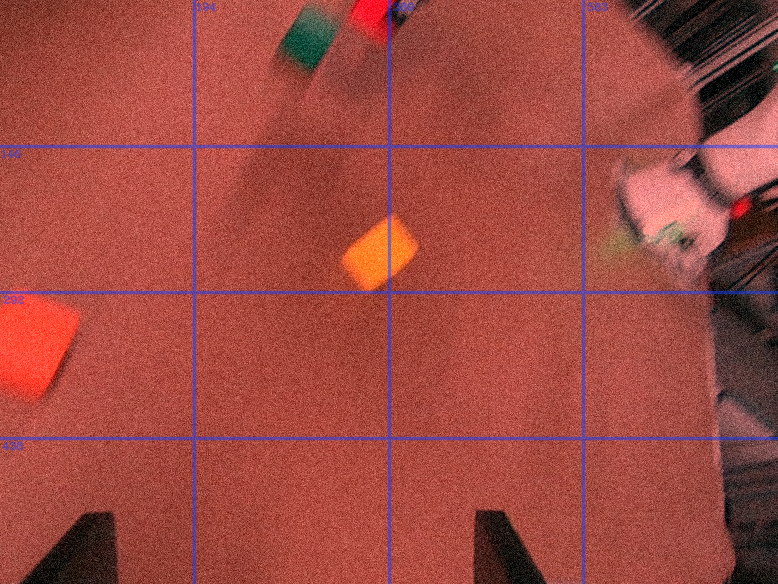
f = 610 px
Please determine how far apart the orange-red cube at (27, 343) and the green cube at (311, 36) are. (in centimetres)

49.3

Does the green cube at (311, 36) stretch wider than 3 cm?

Yes.

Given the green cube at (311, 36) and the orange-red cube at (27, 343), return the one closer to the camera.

orange-red cube

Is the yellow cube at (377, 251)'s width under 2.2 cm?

No.

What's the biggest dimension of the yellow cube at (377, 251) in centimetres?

8.2

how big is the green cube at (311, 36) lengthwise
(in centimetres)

7.7

